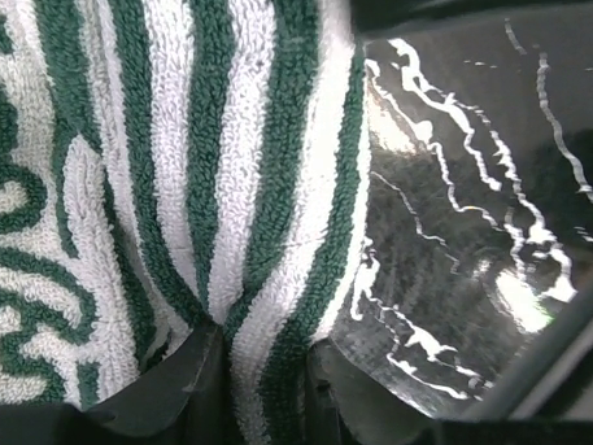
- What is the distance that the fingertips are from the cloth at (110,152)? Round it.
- 7 cm
